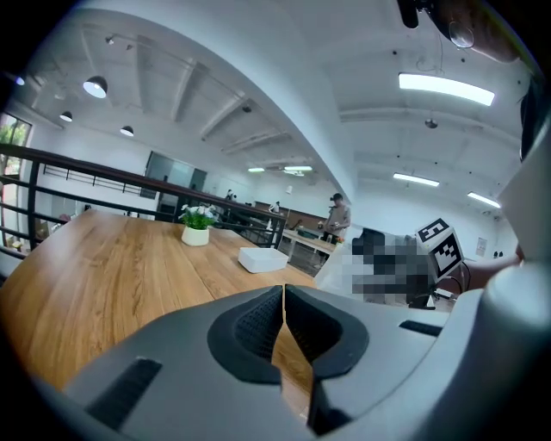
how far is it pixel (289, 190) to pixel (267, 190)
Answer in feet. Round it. 17
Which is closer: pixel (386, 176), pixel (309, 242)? pixel (309, 242)
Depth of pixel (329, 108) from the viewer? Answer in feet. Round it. 7
